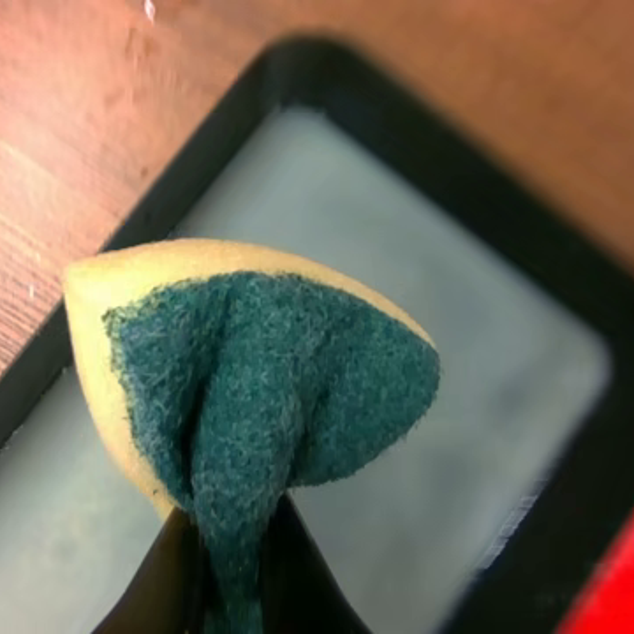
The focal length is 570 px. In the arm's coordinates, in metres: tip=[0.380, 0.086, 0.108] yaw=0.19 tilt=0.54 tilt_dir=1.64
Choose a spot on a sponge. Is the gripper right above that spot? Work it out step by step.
Sponge: pixel (259, 368)
Spot straight below the gripper: (232, 519)
Gap right in the image ≈ 0.002 m
Gap up in the image ≈ 0.025 m
Image right, in the arm's axes = (cos(yaw), sin(yaw)) = (cos(0.19), sin(0.19)) = (0.982, 0.189)
Image up, in the arm's axes = (-sin(yaw), cos(yaw)) = (-0.189, 0.982)
Move = gap right * image right + gap up * image up = 0.002 * (0.982, 0.189) + 0.025 * (-0.189, 0.982) = (-0.003, 0.025) m
New position = tip + move = (0.380, 0.086) + (-0.003, 0.025) = (0.377, 0.111) m
Distance to move = sqrt((-0.003)^2 + 0.025^2) = 0.025 m
Lined up (within 0.02 m)? 0.025 >= 0.02, so no
